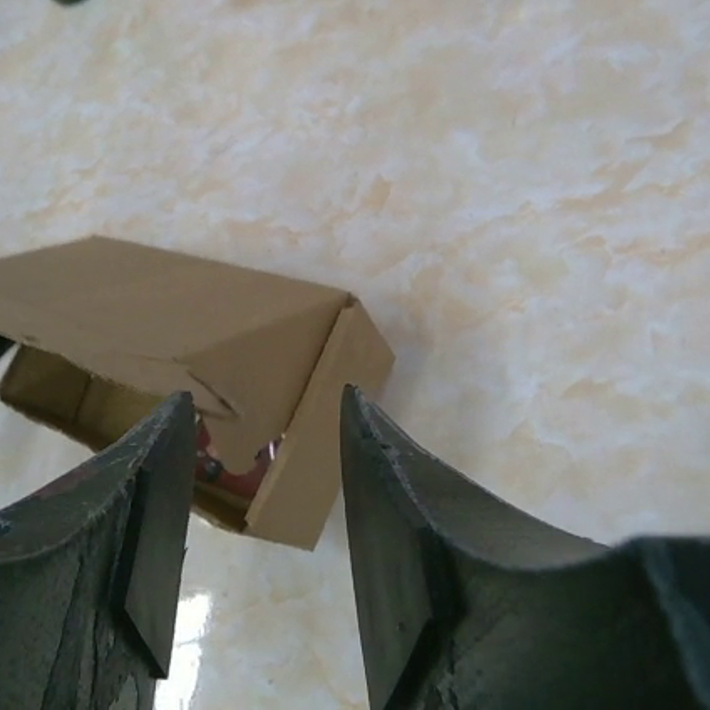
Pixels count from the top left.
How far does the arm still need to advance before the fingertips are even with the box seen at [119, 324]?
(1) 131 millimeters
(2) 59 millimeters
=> 2
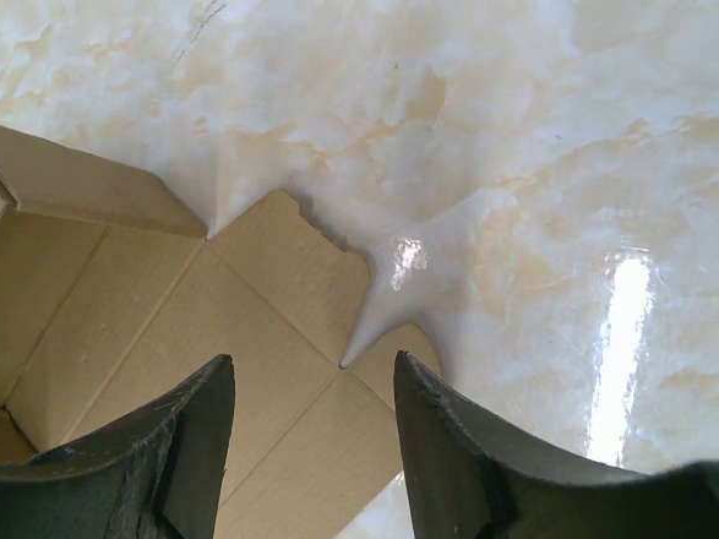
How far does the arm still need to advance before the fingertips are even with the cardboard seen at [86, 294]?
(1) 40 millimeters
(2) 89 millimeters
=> 2
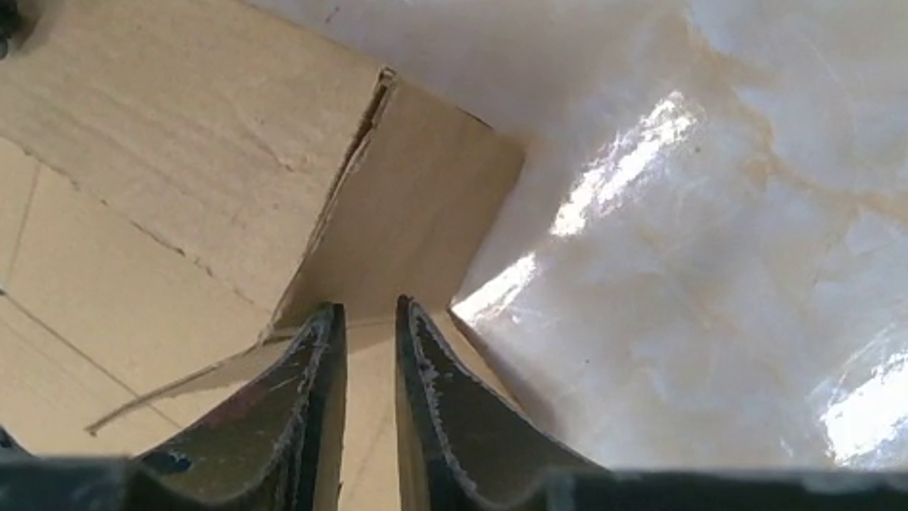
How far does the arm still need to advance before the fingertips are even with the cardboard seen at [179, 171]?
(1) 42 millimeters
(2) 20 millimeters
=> 2
